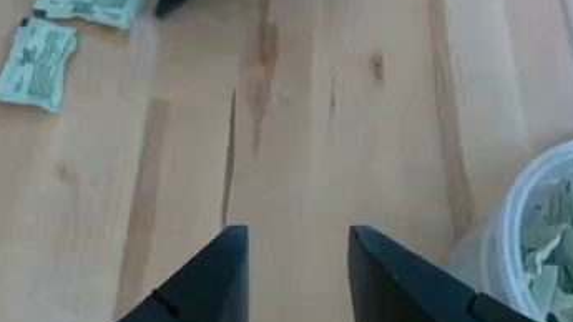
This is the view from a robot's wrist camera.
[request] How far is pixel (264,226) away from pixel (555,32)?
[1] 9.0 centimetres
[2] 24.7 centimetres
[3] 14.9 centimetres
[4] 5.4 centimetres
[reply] 2
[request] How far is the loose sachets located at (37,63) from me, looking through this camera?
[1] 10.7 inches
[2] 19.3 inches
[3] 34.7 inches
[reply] 1
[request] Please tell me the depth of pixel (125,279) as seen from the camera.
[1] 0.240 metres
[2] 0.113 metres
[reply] 1
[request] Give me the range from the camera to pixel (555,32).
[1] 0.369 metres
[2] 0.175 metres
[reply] 1
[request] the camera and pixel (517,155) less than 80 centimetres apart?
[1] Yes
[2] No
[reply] 1
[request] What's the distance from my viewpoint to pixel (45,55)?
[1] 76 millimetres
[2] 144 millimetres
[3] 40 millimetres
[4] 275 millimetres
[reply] 4
